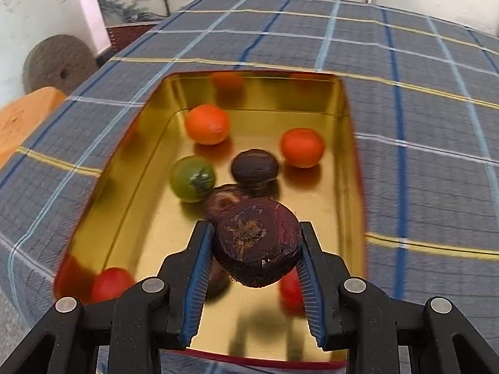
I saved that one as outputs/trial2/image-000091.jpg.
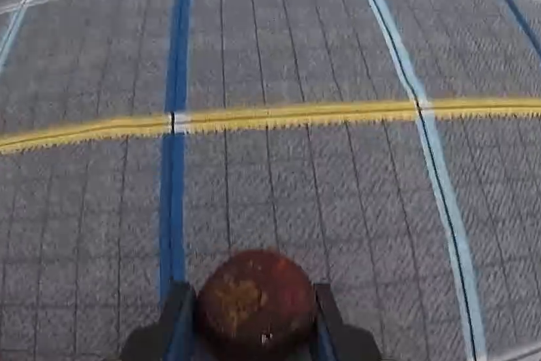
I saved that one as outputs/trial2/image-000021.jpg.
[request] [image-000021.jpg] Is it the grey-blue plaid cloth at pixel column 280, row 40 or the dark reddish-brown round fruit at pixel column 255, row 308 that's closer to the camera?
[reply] the dark reddish-brown round fruit
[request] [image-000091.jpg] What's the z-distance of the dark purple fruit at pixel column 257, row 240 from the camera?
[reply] about 0.11 meters
